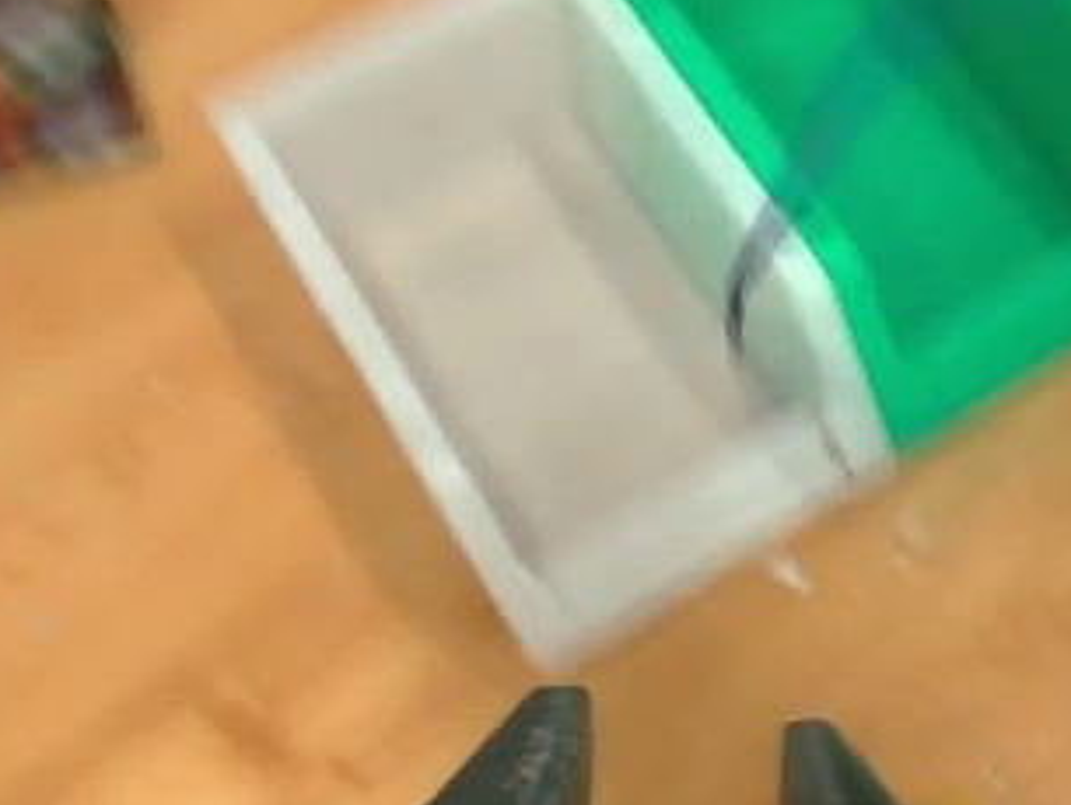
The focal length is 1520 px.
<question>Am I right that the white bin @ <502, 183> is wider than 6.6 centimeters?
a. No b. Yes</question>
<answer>b</answer>
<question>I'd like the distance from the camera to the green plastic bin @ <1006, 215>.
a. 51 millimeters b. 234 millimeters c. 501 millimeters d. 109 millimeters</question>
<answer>c</answer>
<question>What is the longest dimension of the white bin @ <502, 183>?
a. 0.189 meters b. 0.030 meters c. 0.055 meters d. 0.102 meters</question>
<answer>a</answer>
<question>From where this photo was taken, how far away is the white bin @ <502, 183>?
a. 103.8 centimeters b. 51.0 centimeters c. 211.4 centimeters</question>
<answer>b</answer>
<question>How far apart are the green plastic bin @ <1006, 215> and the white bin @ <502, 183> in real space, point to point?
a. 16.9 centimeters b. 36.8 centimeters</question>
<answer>a</answer>
